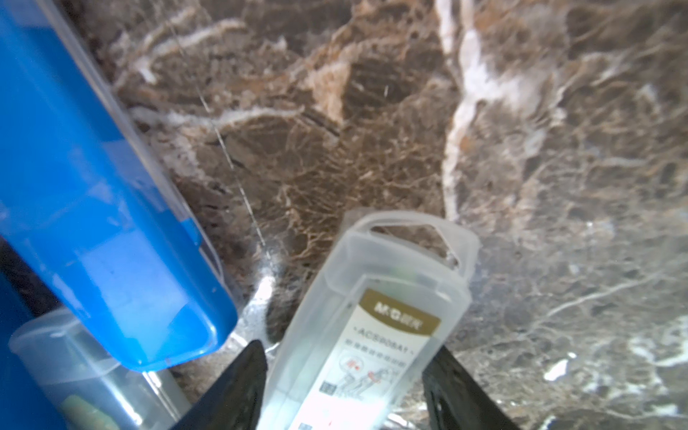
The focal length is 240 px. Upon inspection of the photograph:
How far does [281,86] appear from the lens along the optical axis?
6.9cm

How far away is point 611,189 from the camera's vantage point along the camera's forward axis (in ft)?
0.23

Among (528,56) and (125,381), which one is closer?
(528,56)

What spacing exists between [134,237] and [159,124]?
3.3 cm

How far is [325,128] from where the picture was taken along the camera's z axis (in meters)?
0.07

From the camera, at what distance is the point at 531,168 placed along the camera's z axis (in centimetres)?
7.1

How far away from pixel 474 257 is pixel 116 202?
10.8cm

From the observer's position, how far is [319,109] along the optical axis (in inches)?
2.76

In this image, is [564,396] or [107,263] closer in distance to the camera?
[107,263]

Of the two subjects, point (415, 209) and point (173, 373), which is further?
point (173, 373)

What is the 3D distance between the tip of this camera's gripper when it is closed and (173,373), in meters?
0.08

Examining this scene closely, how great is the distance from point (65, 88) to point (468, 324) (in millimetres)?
138

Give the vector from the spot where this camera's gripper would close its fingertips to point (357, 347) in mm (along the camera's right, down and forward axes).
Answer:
(4, -11, -18)

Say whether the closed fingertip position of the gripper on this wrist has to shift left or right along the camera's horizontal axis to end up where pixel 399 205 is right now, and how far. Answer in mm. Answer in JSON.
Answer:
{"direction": "right", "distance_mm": 18}

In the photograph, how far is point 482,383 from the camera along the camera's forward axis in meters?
0.10

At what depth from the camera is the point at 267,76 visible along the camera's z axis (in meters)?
0.07

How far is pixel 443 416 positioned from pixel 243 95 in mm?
112

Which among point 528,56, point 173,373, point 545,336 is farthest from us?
point 173,373

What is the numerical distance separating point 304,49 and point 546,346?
12.7 cm

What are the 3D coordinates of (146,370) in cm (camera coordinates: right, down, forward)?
(-7.1, 5.3, 8.7)

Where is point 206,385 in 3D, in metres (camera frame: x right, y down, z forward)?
(-0.064, 0.076, 0.114)

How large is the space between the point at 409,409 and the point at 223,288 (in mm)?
95

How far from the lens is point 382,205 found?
0.08 metres

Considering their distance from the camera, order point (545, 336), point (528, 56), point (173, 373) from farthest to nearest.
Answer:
1. point (173, 373)
2. point (545, 336)
3. point (528, 56)

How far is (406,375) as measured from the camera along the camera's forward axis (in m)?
0.08

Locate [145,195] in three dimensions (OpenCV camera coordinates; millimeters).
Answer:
(-55, -5, 68)

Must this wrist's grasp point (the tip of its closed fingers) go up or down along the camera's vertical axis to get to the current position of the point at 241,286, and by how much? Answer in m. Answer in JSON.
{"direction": "up", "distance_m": 0.025}
